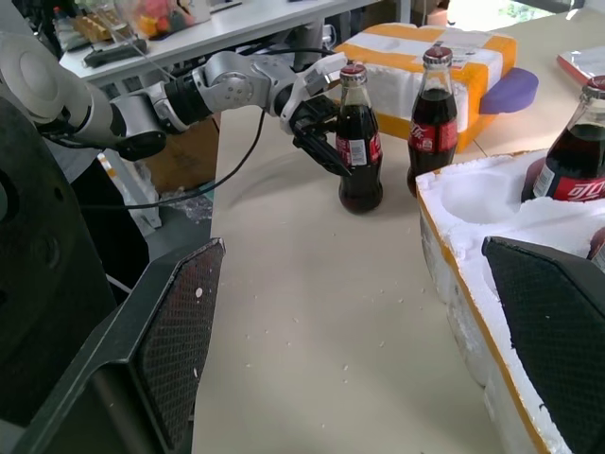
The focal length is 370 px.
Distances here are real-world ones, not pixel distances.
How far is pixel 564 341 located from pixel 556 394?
0.011m

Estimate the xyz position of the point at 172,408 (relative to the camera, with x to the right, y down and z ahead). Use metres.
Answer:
(-0.023, 0.032, 0.066)

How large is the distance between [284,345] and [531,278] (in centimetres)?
31.2

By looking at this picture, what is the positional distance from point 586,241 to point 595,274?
261 mm

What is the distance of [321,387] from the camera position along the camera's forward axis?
0.331 metres

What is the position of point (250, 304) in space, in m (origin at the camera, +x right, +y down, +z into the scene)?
(-0.052, 0.085, 0.411)

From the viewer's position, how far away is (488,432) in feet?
0.915

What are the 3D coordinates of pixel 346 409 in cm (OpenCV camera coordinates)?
(4.1, 15.4, 31.4)

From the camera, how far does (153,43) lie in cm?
127.0

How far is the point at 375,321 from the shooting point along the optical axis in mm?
366

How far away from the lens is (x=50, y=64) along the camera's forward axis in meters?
0.330

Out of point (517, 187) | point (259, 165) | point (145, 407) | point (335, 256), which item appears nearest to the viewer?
point (145, 407)

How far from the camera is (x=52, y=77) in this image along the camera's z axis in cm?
32.8

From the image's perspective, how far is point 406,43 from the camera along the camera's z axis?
0.558m

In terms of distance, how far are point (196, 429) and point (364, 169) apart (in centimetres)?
31.9

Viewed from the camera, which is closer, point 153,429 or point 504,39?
point 153,429

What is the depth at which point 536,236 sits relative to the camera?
291 millimetres

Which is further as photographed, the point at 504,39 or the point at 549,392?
the point at 504,39

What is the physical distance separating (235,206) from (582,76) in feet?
1.803

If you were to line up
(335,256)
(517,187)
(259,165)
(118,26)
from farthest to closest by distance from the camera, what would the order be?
(118,26) → (259,165) → (335,256) → (517,187)

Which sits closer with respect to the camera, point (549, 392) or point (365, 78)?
point (549, 392)

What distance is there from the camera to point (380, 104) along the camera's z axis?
0.545 meters

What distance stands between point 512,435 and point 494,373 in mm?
43
